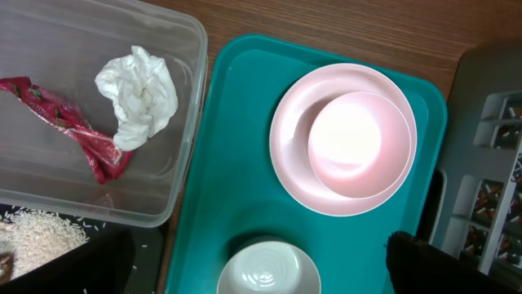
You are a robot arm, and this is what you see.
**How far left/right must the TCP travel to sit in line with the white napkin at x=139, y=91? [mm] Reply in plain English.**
Compared with the fingertips, the white napkin at x=139, y=91 sits off to the side by 124 mm to the left.

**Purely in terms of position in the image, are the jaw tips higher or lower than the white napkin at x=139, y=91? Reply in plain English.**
In the image, the jaw tips appear lower than the white napkin at x=139, y=91.

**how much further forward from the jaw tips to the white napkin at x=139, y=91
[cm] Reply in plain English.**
The forward offset of the white napkin at x=139, y=91 from the gripper's fingertips along the tool axis is 19.3 cm.

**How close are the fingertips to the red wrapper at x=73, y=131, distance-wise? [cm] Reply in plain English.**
The Euclidean distance from the gripper fingertips to the red wrapper at x=73, y=131 is 27.0 cm.

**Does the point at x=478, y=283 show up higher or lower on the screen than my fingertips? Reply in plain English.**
The point at x=478, y=283 is lower in the photo.

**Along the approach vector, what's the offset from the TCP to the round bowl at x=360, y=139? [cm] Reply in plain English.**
In the gripper's forward direction, the gap from the tips to the round bowl at x=360, y=139 measures 24.0 cm.

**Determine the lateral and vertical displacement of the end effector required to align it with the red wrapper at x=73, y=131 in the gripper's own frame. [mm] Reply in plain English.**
The alignment correction needed for the red wrapper at x=73, y=131 in the gripper's own frame is 196 mm to the left and 33 mm down.

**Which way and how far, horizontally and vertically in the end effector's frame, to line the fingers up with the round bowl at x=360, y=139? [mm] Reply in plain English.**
To center the round bowl at x=360, y=139 on the tool axis, the gripper moves 126 mm to the right and 68 mm down.

